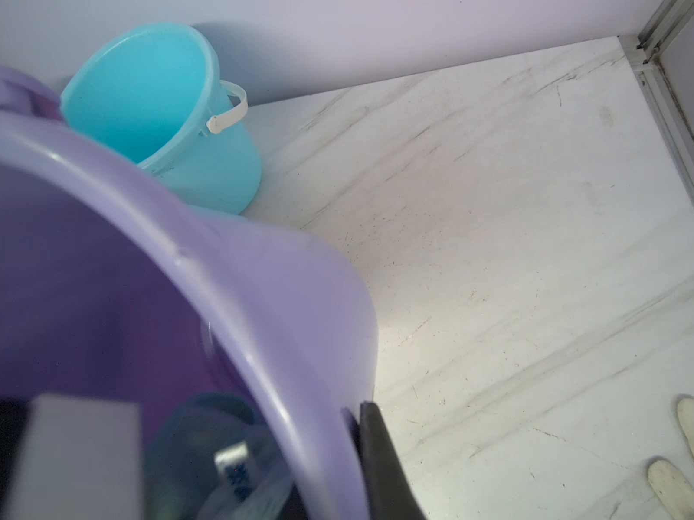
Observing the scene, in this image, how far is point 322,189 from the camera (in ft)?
1.521

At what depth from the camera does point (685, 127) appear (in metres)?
0.415

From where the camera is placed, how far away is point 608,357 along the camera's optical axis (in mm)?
331

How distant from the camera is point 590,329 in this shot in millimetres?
342

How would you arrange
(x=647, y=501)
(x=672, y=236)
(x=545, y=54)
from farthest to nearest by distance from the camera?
(x=545, y=54), (x=672, y=236), (x=647, y=501)

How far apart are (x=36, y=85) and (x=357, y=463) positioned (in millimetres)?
110

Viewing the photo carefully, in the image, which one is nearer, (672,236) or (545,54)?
(672,236)

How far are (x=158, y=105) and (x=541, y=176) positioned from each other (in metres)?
0.561

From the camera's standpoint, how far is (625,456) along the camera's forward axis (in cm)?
30.5

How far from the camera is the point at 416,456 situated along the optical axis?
33.9cm

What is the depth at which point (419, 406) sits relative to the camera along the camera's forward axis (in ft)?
1.157

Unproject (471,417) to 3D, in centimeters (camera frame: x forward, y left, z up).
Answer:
(34.0, -14.3, -17.0)

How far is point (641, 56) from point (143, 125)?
75.6 cm

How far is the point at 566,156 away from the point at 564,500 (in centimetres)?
38.8

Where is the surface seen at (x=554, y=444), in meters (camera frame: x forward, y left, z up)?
(0.318, -0.225, -0.186)

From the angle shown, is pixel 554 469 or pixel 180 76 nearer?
pixel 554 469

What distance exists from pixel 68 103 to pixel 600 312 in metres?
0.692

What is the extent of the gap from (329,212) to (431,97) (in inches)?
9.60

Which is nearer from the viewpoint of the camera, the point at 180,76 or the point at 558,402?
the point at 558,402

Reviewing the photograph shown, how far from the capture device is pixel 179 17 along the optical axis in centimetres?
42.0

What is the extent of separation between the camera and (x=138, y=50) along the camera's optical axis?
0.375m

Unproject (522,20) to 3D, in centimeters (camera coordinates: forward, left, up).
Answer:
(43.8, -26.7, 34.2)

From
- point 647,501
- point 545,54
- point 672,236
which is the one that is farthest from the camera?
point 545,54
